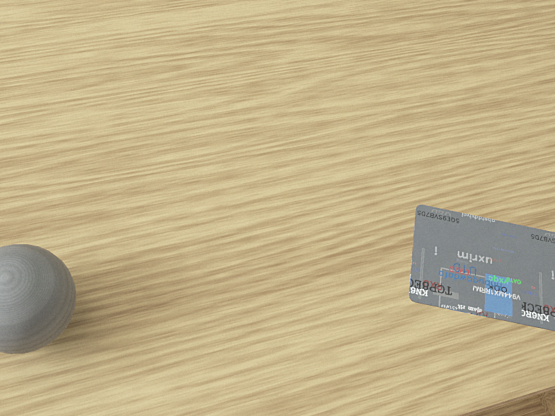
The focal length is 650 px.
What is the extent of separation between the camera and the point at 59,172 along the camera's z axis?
1.058 feet

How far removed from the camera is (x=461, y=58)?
1.277ft

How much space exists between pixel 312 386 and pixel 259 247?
0.229ft

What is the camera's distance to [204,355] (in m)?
0.287

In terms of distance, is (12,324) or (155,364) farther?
(155,364)

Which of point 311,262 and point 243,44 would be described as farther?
point 243,44

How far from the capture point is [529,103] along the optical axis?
0.378 m

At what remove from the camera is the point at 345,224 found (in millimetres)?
326

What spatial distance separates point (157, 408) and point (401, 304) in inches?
4.75

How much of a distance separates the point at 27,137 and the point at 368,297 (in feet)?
0.615

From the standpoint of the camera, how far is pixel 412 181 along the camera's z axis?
343mm

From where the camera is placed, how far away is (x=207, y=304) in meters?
0.299

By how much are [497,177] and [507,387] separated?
0.369 ft

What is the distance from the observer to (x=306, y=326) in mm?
299

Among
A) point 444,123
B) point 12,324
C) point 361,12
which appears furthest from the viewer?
point 361,12

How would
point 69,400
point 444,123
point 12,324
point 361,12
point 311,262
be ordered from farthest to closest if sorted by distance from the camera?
point 361,12 → point 444,123 → point 311,262 → point 69,400 → point 12,324

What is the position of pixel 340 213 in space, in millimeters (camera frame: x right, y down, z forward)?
(32, 3, 329)

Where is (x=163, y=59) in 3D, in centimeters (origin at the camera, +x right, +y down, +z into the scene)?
(-6.3, -8.3, 36.4)

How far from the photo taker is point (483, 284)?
31.8 cm

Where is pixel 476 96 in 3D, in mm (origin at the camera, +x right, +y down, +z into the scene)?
(115, -64, 376)

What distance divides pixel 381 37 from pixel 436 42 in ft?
0.110

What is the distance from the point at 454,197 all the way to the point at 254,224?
0.106 m

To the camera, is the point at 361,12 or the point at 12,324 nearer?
the point at 12,324
